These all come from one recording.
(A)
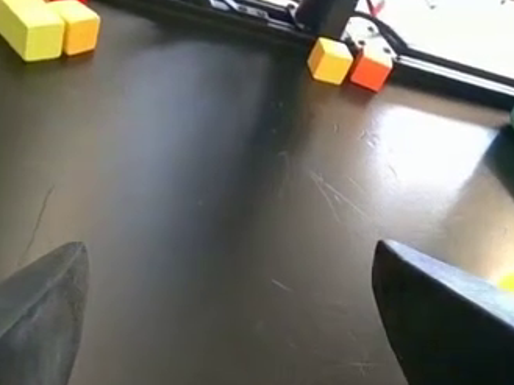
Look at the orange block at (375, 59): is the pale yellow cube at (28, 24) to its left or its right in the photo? left
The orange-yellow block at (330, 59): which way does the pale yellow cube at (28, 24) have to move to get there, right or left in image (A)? right
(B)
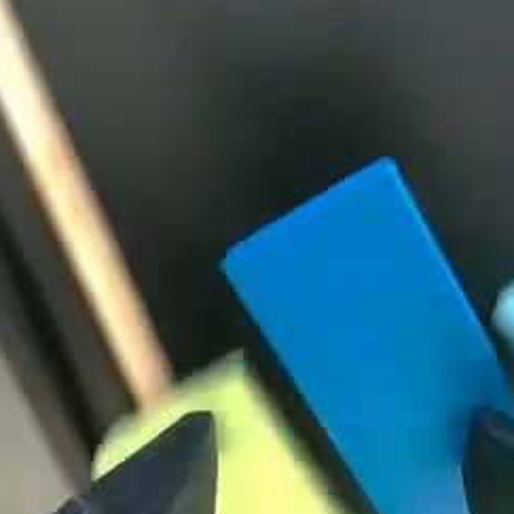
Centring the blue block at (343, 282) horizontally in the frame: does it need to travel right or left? left
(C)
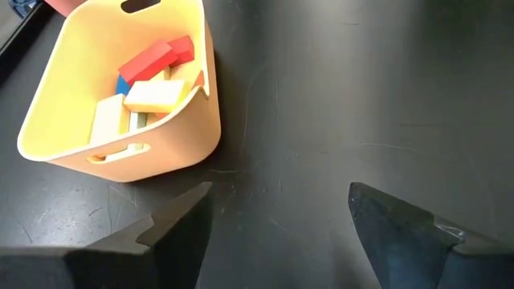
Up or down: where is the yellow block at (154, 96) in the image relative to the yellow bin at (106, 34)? down
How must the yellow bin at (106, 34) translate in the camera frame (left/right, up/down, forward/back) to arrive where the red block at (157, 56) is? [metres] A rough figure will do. right: 0.07 m / down: 0.03 m / back: 0.02 m
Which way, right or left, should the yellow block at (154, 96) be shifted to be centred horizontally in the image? right
